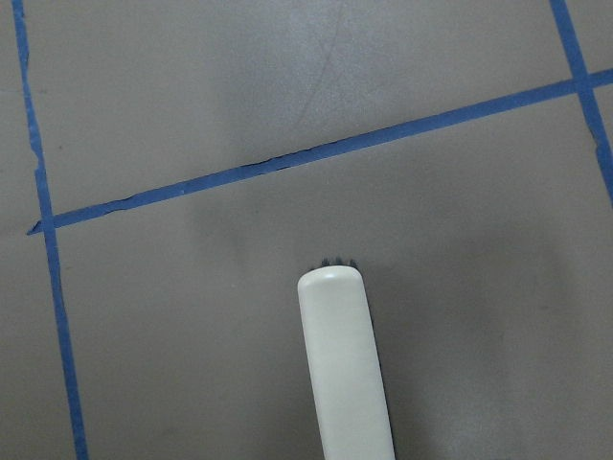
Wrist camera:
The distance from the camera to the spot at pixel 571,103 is 29.5 cm.
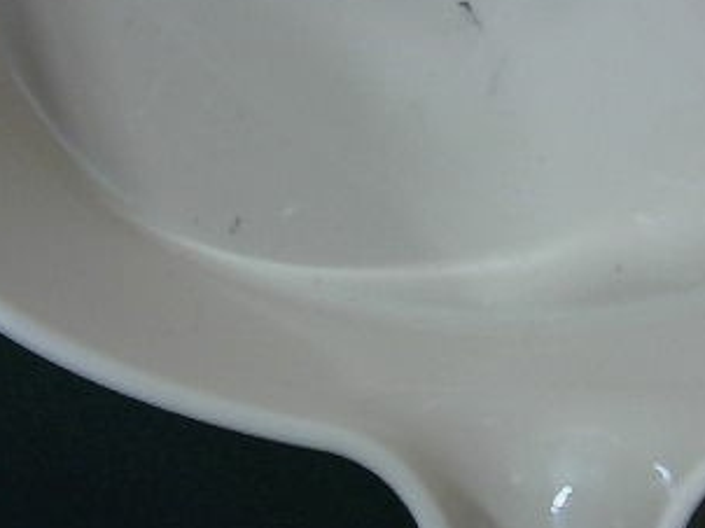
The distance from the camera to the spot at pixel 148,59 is 19.1 cm.
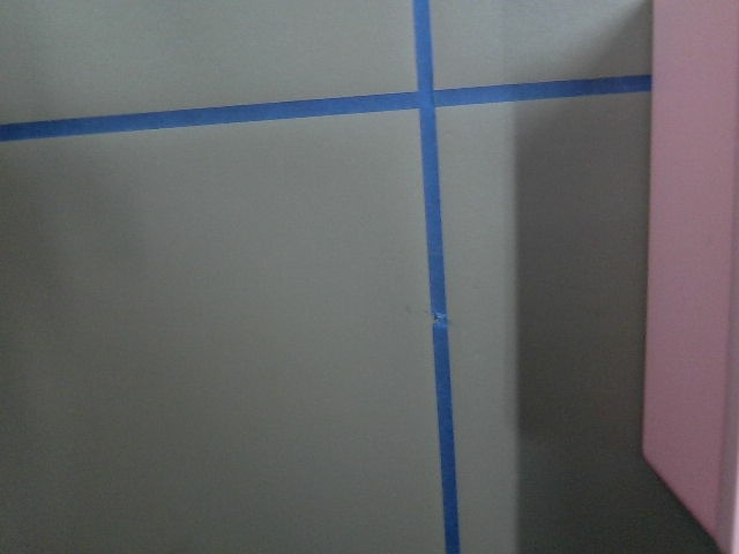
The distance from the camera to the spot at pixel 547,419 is 35.0 cm.
